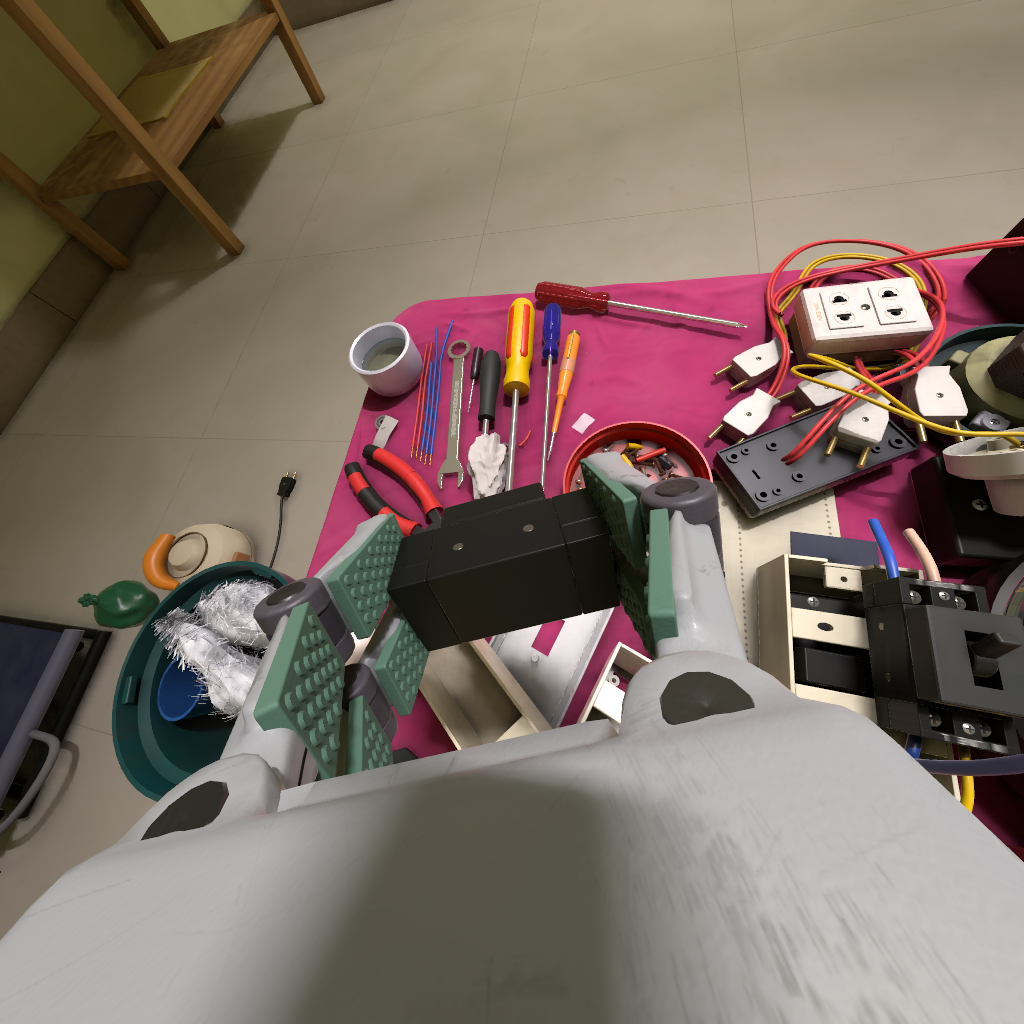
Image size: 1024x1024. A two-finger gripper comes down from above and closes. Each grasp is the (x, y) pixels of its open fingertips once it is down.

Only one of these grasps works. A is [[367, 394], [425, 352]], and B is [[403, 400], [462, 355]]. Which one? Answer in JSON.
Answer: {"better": "A", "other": "slips"}

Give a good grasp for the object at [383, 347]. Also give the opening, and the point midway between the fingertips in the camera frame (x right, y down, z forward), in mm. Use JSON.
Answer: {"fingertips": [[364, 399], [430, 346]], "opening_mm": 89, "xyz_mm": [-120, -145, 382]}

